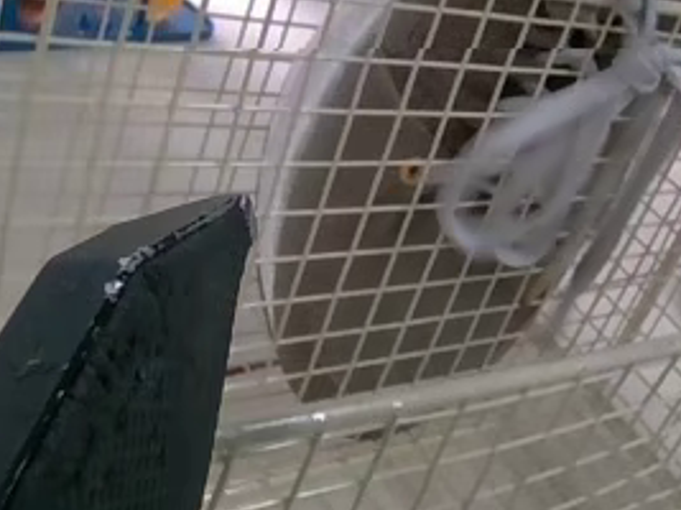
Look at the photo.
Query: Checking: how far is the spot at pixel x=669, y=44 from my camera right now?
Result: ~21.4 centimeters
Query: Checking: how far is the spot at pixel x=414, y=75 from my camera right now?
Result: ~21.6 centimeters
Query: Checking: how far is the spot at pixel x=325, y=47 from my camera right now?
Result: ~22.7 centimeters
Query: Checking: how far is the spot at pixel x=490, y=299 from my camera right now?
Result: ~27.0 centimeters
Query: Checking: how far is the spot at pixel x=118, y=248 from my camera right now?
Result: ~8.1 centimeters
